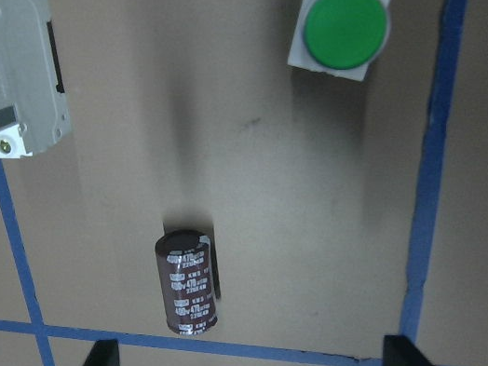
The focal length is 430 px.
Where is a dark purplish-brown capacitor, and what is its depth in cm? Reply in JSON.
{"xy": [183, 250], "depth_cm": 22.1}
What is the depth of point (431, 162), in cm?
20.3
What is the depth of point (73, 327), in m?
0.29
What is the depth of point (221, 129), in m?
0.22
